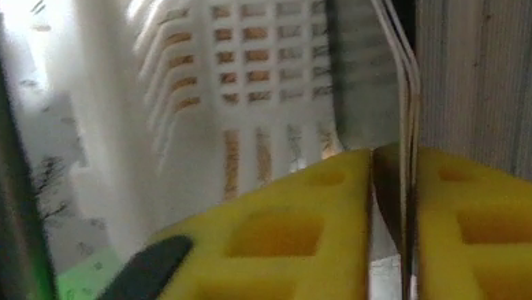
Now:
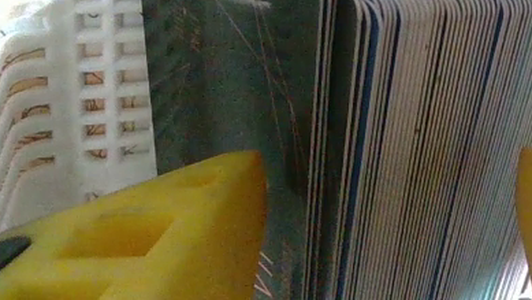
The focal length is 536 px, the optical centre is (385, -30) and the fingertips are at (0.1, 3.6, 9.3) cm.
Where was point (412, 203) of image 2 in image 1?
[479, 129]
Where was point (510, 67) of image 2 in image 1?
out of view
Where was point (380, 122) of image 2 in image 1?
[440, 56]
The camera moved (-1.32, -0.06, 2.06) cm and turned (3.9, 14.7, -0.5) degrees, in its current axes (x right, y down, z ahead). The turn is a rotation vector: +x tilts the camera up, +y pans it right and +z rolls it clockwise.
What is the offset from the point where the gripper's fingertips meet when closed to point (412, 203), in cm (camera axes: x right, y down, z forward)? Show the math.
Match in image 1: (479, 129)
Lens distortion: small
Corrected for the turn = (479, 129) rotated by (-3.9, -14.7, 0.5) degrees = (339, 168)
Shift in x = 339 - 412 = -73 px
Pixels from centre = 339 - 385 = -46 px
Depth = (focal length * move right - pixels from centre * move ahead) / shift = (536 * (-1.32) - (-46) * 2.06) / (-73) = (-707.52 - (-94.76)) / (-73) = -612.76 / (-73) = 8.4 cm
Right of the camera = (x - centre x) * depth / focal length = (412 - 385) * 8.4 / 536 = 0.4 cm
Down from the camera = (y - centre y) * depth / focal length = (203 - (-30)) * 8.4 / 536 = 3.7 cm
Offset = (right, down, depth) - fingertips = (0.4, 3.7, 8.4) - (0.1, 3.6, 9.3) = (0.3, 0.1, -0.9) cm
Is that point where the fingertips would close? yes
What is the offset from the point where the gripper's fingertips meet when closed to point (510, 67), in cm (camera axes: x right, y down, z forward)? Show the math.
Match in image 1: out of view, so can't triangulate
Estimated depth ≈ 9.0 cm
Right of the camera = (x - centre x) * depth / focal length = (510 - 385) * 9.0 / 536 = 2.1 cm
Down from the camera = (y - centre y) * depth / focal length = (67 - (-30)) * 9.0 / 536 = 1.6 cm
Offset = (right, down, depth) - fingertips = (2.1, 1.6, 9.0) - (0.1, 3.6, 9.3) = (2.0, -2.0, -0.3) cm
Is that point where the fingertips would close? no
